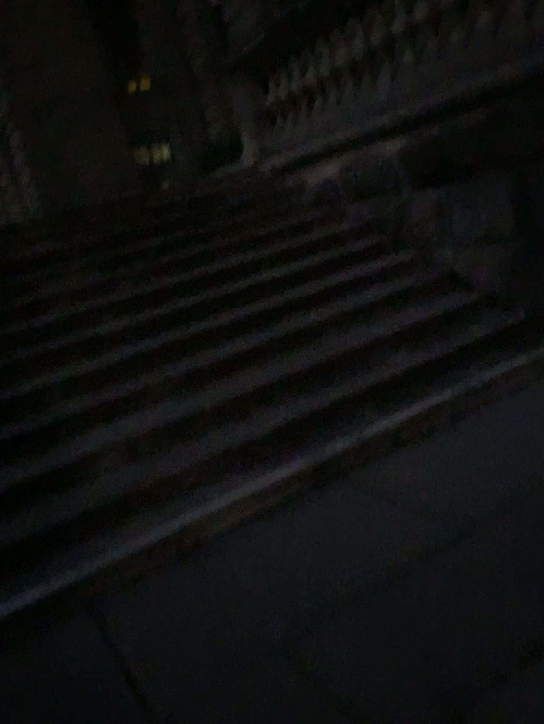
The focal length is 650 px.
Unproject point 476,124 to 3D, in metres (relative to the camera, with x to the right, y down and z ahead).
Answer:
(1.33, -1.54, 4.16)

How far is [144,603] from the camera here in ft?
8.31

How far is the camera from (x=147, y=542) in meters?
2.84

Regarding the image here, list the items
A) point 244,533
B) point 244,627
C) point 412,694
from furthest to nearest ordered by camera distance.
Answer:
1. point 244,533
2. point 244,627
3. point 412,694

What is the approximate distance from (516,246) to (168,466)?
270 cm

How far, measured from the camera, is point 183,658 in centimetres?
215

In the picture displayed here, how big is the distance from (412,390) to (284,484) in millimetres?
1089

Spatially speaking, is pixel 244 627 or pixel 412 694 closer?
pixel 412 694

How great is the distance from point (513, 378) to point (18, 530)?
8.95ft

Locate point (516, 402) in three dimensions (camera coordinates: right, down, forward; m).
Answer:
(1.33, 0.22, 3.52)

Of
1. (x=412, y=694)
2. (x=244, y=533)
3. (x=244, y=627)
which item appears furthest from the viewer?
(x=244, y=533)

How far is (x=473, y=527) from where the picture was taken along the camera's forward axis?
2.46 meters

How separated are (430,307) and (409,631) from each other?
272 cm

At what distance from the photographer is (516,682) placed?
67.5 inches

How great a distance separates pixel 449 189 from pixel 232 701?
3.81m

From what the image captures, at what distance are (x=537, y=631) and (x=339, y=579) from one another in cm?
71

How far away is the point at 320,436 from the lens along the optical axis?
3.50 meters

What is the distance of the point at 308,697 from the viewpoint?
185 cm

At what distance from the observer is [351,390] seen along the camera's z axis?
368 cm

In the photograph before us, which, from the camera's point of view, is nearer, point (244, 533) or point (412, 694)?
point (412, 694)

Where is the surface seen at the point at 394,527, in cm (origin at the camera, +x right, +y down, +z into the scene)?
(49, 66, 260)

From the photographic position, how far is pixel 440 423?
11.4 feet

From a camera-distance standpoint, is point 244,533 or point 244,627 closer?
point 244,627
